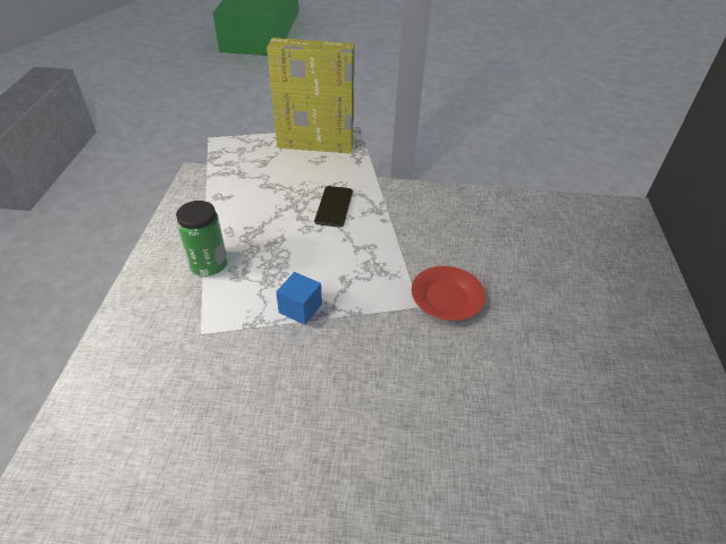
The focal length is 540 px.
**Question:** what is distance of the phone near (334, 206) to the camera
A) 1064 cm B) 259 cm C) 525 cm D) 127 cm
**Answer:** D

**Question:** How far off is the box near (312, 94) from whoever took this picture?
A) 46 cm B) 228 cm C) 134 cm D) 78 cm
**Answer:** C

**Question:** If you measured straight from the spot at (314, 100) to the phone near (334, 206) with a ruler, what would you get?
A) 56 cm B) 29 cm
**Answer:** B

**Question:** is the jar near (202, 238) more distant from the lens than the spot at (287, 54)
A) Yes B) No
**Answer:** B

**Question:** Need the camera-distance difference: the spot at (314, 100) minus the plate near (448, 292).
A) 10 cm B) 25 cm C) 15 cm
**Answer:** B

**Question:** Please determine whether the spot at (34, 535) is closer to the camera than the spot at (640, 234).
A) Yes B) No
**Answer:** A

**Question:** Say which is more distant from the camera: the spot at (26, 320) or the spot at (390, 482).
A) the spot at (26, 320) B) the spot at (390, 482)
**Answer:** A

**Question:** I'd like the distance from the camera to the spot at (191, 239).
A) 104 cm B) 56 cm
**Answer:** A

